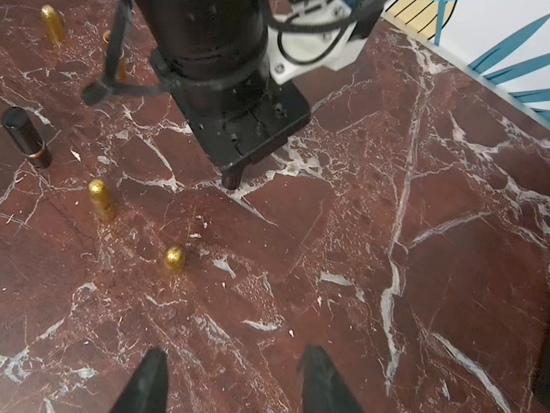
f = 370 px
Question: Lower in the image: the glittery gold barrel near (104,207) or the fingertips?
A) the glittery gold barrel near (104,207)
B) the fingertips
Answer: B

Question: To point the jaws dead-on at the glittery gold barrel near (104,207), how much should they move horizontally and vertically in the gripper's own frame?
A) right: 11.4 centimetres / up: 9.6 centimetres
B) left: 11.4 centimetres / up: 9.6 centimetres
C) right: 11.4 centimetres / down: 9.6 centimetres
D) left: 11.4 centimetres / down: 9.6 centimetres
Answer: D

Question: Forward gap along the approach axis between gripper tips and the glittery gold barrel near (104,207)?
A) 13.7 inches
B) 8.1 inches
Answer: B

